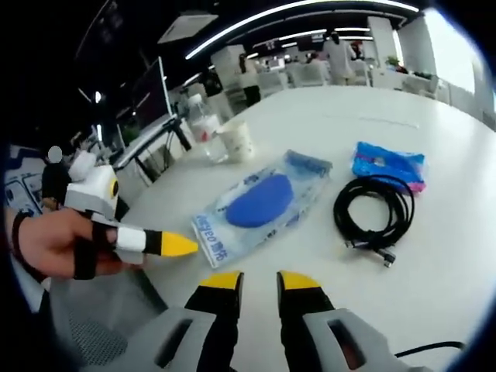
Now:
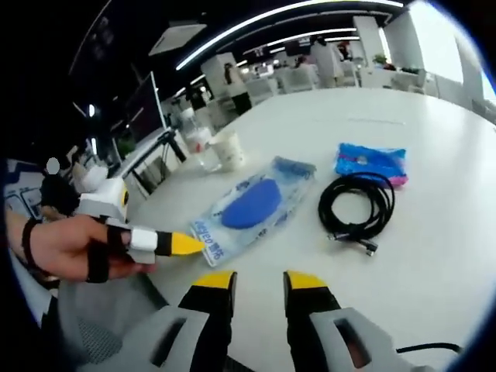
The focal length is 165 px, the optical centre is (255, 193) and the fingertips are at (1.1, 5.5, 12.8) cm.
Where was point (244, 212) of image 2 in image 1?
[252, 209]
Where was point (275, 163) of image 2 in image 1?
[287, 156]
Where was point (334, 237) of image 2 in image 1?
[352, 245]
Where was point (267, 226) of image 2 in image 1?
[277, 227]
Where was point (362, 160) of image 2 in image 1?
[379, 162]
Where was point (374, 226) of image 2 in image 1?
[392, 234]
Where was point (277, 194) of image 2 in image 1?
[289, 190]
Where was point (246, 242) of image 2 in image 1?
[253, 244]
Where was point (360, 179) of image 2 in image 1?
[378, 182]
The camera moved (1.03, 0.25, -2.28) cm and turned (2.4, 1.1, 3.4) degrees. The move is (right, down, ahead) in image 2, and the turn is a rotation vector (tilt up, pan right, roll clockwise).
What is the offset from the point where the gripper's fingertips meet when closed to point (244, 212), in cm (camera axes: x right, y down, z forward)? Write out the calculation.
Match in image 1: (252, 209)
Lens distortion: small
Without the rotation = (252, 209) rotated by (-2.4, -1.1, -3.4) degrees = (250, 216)
Parallax in x = 250 - 244 = 6 px, too small to triangulate
Depth: about 25.2 cm
Right of the camera = (x - centre x) * depth / focal length = (244 - 255) * 25.2 / 165 = -1.7 cm
Down from the camera = (y - centre y) * depth / focal length = (212 - 193) * 25.2 / 165 = 2.9 cm
From the fingertips = (right, down, depth) - fingertips = (-1.7, 2.9, 25.2) - (1.1, 5.5, 12.8) = (-2.8, -2.6, 12.4) cm
Between the fingers? no
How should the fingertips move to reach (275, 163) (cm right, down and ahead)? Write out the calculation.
Match in image 1: (287, 156)
Lens distortion: small
Without the rotation = (287, 156) rotated by (-2.4, -1.1, -3.4) degrees = (281, 162)
Parallax in x = 281 - 275 = 6 px, too small to triangulate
Depth: about 31.0 cm
Right of the camera: about 3.9 cm
Down from the camera: about -5.7 cm
From the fingertips = (right, down, depth) - fingertips = (3.9, -5.7, 31.0) - (1.1, 5.5, 12.8) = (2.8, -11.2, 18.2) cm
Between the fingers? no
